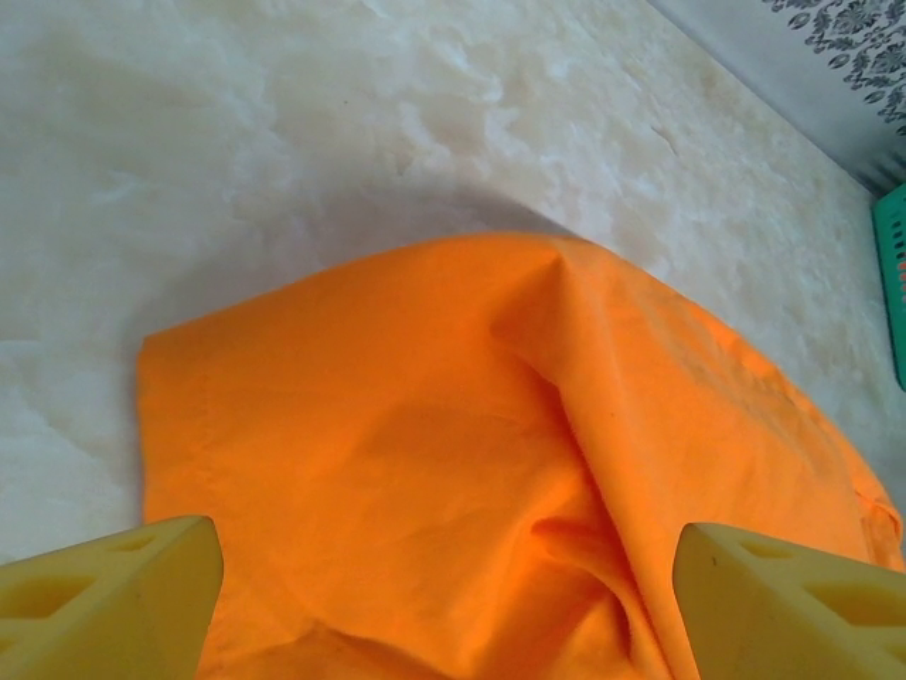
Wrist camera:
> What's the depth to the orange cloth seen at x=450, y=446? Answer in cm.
20.3
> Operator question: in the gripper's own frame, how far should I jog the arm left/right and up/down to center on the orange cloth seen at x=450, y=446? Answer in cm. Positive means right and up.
(0.1, -5.1)
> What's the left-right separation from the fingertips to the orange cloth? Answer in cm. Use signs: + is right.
0.1
